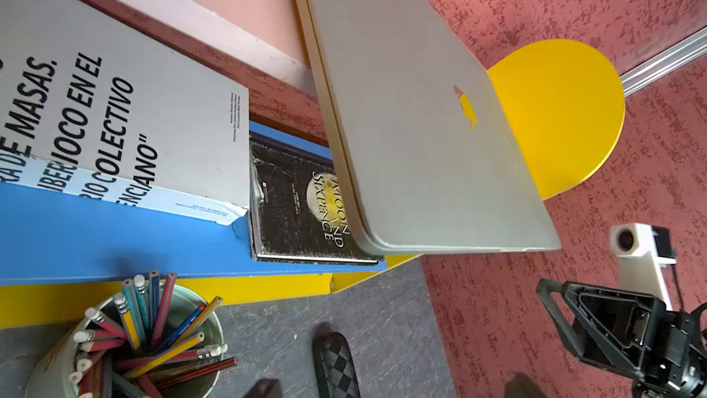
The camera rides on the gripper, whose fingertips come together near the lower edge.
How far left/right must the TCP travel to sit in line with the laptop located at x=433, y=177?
It comes to 19 mm to the right.
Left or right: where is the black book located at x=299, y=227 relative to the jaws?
I'd say left.
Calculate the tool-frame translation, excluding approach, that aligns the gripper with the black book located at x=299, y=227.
You'd move 118 mm to the left and 127 mm down.
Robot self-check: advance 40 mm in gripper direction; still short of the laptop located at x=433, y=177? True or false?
true
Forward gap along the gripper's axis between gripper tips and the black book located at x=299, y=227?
302 mm in the pointing direction.
